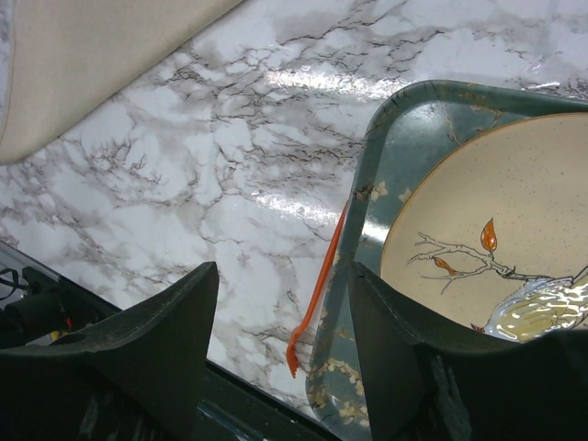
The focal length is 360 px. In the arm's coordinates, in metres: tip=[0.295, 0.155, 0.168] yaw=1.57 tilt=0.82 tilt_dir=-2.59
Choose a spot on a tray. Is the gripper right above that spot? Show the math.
Tray: at (429, 117)
Where the gripper would land: (383, 214)
Offset right in the picture ~ 0.030 m
Offset up in the picture ~ 0.070 m
Picture right, in the arm's axes = (cos(yaw), sin(yaw)) = (cos(1.57), sin(1.57)) = (0.001, 1.000)
Picture up, in the arm's axes = (-sin(yaw), cos(yaw)) = (-1.000, 0.001)
Move = offset right * picture right + offset up * picture up = 0.030 * (0.001, 1.000) + 0.070 * (-1.000, 0.001) = (-0.070, 0.030) m
Target = tip + move = (0.295, 0.155) + (-0.070, 0.030) = (0.225, 0.185) m
Length of the move = sqrt((-0.070)**2 + 0.030**2) = 0.076 m
Lined up (within 0.02 m)? 0.076 >= 0.02, so no
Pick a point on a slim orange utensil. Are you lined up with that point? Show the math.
Slim orange utensil: at (290, 353)
Where the gripper would land: (383, 214)
Offset right in the picture ~ -0.082 m
Offset up in the picture ~ -0.139 m
Picture right, in the arm's axes = (cos(yaw), sin(yaw)) = (cos(1.57), sin(1.57)) = (0.001, 1.000)
Picture up, in the arm's axes = (-sin(yaw), cos(yaw)) = (-1.000, 0.001)
Move = offset right * picture right + offset up * picture up = -0.082 * (0.001, 1.000) + (-0.139) * (-1.000, 0.001) = (0.139, -0.082) m
Target = tip + move = (0.295, 0.155) + (0.139, -0.082) = (0.434, 0.073) m
Length of the move = sqrt(0.139**2 + (-0.082)**2) = 0.161 m
Lined up (within 0.02 m)? 0.161 >= 0.02, so no
